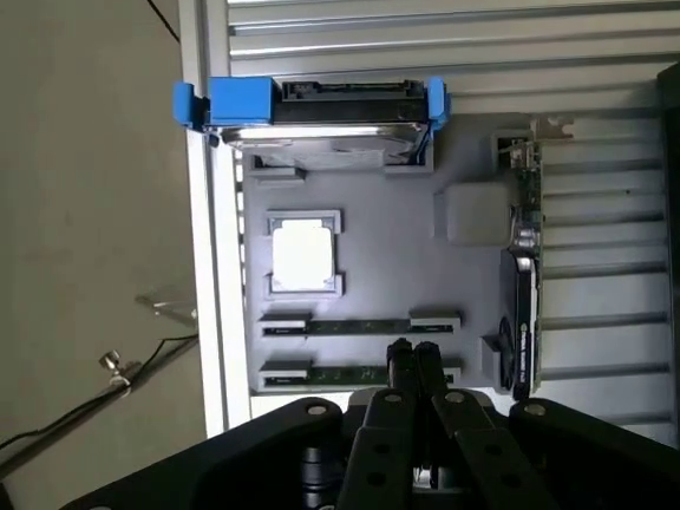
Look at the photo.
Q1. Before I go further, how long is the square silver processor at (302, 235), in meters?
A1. about 0.065 meters

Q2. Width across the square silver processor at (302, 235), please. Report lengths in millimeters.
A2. about 45 millimeters

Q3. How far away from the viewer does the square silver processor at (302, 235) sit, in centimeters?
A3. about 33.6 centimeters

